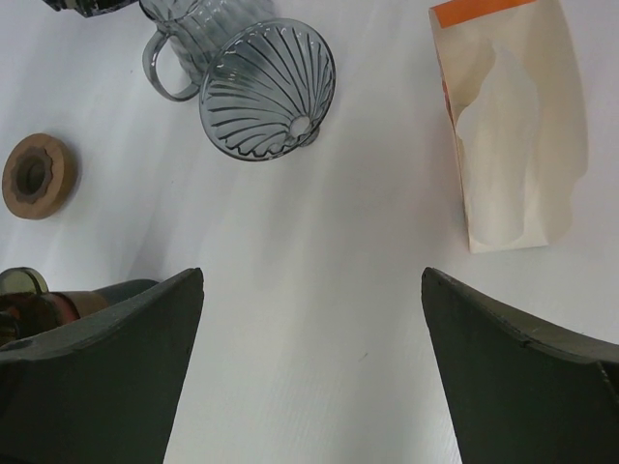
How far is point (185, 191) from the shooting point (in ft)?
1.266

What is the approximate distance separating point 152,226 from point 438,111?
30.0cm

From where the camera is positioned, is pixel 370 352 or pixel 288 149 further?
pixel 370 352

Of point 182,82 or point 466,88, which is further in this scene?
point 182,82

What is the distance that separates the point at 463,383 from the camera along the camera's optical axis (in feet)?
0.354

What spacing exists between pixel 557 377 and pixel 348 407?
0.270 metres

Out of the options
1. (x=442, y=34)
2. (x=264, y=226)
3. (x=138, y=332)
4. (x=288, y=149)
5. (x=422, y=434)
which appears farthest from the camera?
(x=264, y=226)

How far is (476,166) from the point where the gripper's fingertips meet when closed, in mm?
122

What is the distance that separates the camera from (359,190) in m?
0.329

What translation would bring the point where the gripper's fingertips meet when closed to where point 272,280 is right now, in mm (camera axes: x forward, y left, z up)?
(194, 36, -26)

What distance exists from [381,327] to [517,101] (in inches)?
7.55

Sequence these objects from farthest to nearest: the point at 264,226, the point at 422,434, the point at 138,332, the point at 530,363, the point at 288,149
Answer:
the point at 264,226 → the point at 422,434 → the point at 288,149 → the point at 138,332 → the point at 530,363

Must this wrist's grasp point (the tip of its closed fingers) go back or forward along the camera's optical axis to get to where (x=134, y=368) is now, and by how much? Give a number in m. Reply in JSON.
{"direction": "back", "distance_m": 0.056}

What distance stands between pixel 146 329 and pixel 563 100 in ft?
0.682

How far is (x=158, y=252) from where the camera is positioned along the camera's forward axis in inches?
15.24

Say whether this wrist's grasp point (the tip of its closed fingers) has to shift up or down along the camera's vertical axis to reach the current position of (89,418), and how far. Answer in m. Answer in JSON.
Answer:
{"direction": "down", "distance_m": 0.020}

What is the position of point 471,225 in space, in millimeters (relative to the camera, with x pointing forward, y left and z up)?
(256, -107, 6)

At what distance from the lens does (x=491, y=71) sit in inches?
7.49

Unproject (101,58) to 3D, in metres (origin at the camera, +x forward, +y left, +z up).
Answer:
(0.448, 0.255, 0.210)

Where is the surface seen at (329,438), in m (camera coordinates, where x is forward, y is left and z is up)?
(0.311, -0.013, -0.169)

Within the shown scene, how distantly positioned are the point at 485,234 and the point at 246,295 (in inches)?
8.25

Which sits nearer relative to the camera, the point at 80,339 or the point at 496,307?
the point at 80,339

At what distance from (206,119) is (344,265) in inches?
6.37

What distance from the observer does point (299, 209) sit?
0.344 meters

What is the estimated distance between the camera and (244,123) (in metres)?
0.311

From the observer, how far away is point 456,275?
0.969 feet

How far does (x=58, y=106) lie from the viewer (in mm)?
462
